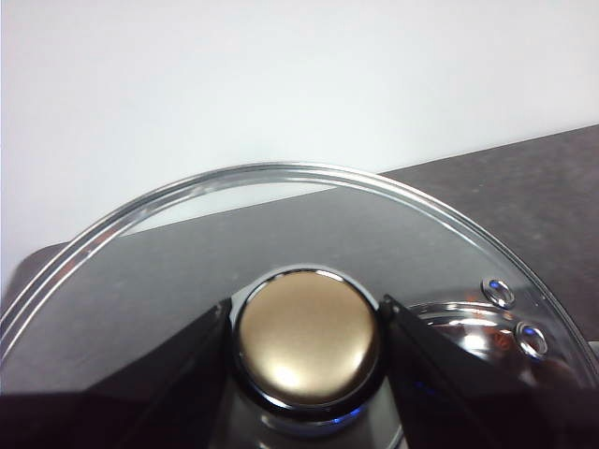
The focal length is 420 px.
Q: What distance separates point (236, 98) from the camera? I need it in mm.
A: I'd estimate 734 millimetres.
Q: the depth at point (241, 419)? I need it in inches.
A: Approximately 4.7 inches.
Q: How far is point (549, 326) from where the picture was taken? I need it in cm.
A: Looks like 18.3 centimetres.
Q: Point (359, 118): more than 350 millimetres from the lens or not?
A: yep
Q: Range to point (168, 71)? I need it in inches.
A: It's 26.9 inches away.
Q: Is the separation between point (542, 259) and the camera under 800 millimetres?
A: yep
